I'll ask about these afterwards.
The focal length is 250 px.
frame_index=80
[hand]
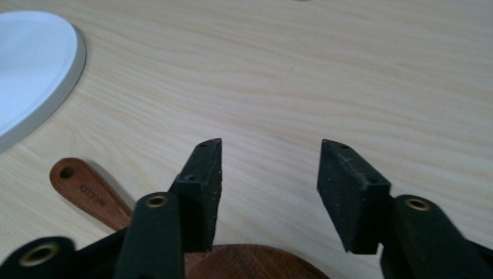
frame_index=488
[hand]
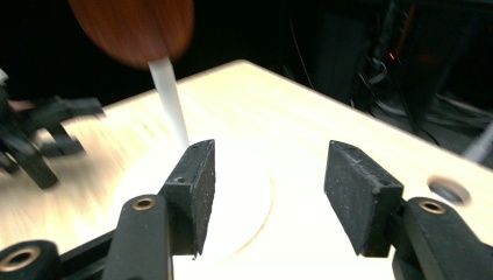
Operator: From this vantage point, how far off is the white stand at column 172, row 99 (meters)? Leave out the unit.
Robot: 0.25
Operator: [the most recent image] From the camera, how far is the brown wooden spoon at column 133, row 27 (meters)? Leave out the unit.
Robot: 0.18
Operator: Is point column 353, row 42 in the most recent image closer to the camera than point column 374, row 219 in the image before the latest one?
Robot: no
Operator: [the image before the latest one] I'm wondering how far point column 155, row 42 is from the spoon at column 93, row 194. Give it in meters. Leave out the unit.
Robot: 0.17
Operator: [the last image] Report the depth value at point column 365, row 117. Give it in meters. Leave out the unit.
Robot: 0.49
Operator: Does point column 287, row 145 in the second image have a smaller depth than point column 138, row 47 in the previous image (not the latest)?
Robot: no
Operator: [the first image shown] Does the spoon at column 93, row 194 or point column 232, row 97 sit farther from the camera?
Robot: point column 232, row 97
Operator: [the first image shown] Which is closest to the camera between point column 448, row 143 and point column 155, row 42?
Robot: point column 448, row 143
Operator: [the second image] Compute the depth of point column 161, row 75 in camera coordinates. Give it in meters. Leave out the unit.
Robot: 0.23
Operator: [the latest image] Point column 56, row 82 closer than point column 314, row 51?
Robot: yes
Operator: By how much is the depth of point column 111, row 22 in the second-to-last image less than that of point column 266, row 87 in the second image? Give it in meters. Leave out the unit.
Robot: 0.31
